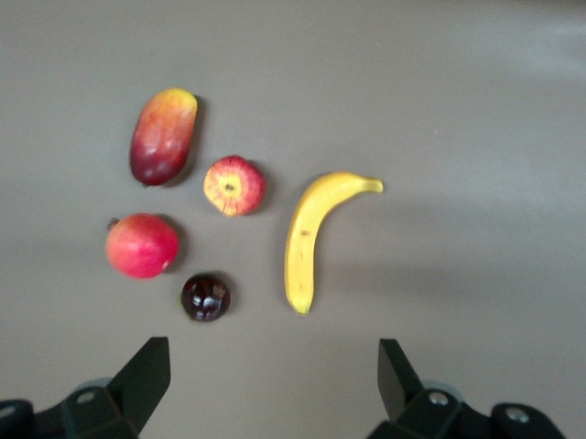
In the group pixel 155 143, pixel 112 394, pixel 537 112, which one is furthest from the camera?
pixel 537 112

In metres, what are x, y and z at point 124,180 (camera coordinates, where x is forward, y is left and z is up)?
(0.463, 0.225, 0.056)

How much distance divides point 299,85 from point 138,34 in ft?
0.705

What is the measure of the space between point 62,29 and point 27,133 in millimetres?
140

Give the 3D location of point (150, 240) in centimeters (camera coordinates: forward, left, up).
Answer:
(40.6, 16.7, -2.0)

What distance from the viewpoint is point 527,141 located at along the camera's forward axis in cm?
43.5

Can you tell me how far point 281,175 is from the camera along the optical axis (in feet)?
1.489

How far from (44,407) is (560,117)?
78.6cm

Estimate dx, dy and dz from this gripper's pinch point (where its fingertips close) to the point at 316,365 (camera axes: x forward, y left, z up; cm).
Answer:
(31.0, -3.8, -12.8)

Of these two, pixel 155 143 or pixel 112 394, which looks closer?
pixel 112 394

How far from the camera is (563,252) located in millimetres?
444

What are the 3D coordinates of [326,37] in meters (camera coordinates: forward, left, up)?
(0.436, -0.038, 0.230)

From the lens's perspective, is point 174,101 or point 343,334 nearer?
point 174,101

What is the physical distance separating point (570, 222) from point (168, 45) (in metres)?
0.553

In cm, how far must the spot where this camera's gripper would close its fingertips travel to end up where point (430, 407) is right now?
8.1

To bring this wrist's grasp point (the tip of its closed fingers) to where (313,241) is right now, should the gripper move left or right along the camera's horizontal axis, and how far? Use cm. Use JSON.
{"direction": "right", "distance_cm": 3.1}

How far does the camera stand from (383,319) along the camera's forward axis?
1.522 feet

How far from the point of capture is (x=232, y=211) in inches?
15.76

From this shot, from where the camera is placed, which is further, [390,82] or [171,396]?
[171,396]

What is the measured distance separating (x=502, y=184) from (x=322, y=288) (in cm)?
26.1

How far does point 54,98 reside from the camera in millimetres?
456

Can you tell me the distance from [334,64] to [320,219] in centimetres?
19.4

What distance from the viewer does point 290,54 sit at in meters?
0.440

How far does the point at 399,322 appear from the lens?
0.463 meters

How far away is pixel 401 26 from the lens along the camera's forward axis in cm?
43.1

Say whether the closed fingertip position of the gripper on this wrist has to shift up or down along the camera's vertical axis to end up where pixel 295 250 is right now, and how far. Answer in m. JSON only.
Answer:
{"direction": "up", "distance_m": 0.031}

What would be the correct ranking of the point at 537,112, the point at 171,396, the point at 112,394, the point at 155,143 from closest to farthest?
the point at 112,394 → the point at 155,143 → the point at 537,112 → the point at 171,396
